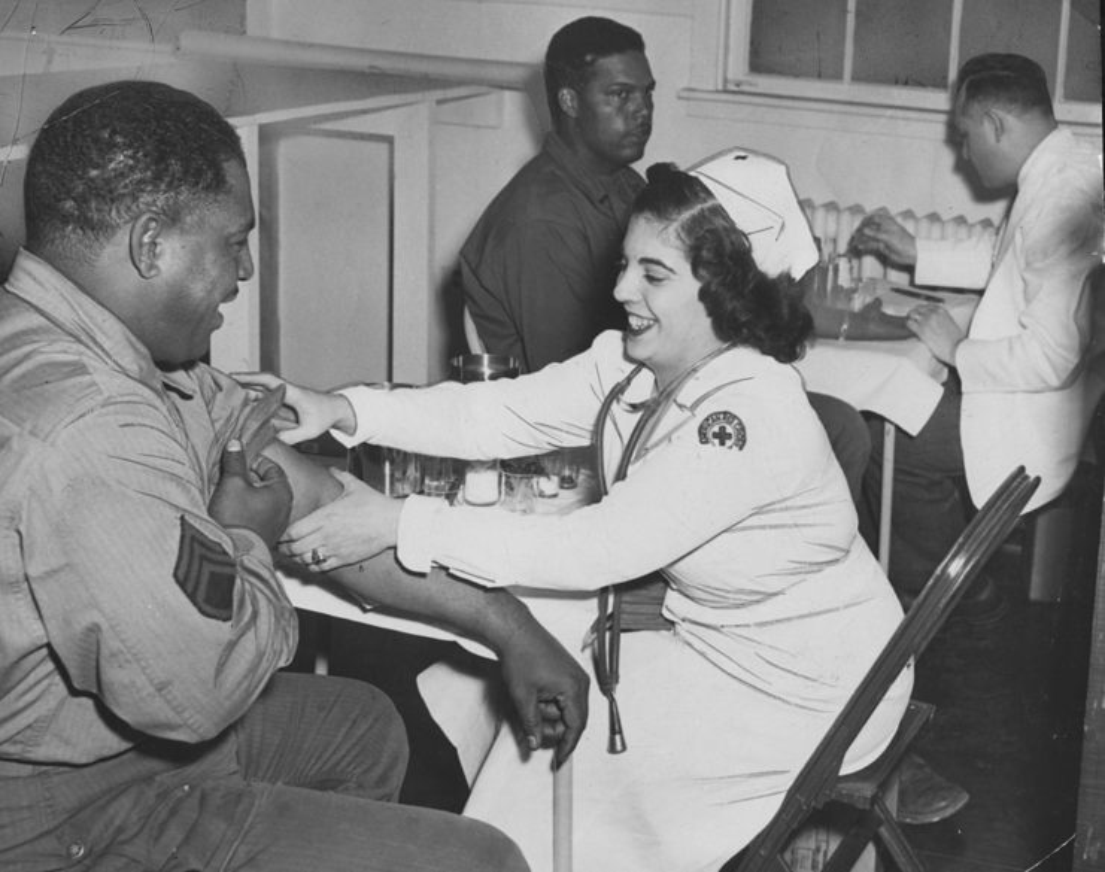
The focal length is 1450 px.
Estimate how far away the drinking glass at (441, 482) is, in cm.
246.1
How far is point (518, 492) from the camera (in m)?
2.34
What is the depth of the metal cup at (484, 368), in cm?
265.0
